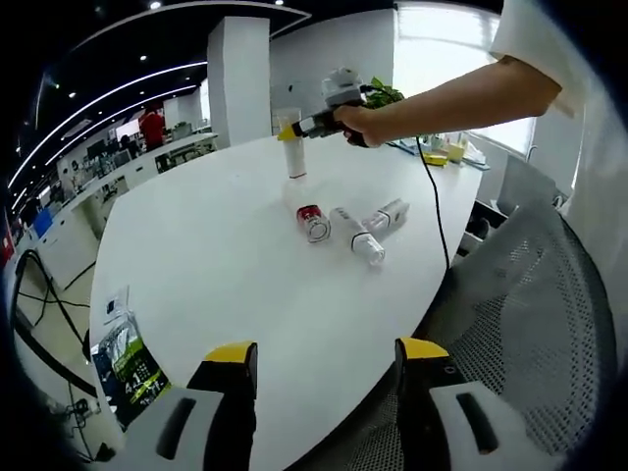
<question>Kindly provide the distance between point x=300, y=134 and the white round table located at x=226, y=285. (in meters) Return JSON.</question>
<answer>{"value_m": 0.297}</answer>
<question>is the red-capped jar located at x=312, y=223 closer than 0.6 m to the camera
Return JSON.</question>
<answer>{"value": true}</answer>
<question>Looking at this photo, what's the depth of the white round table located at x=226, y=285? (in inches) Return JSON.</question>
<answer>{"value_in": 9.7}</answer>
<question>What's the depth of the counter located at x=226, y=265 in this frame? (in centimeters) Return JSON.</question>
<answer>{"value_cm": 27.2}</answer>
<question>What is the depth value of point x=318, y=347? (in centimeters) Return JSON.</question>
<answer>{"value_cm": 18.6}</answer>
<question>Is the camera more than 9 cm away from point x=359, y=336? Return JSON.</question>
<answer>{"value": true}</answer>
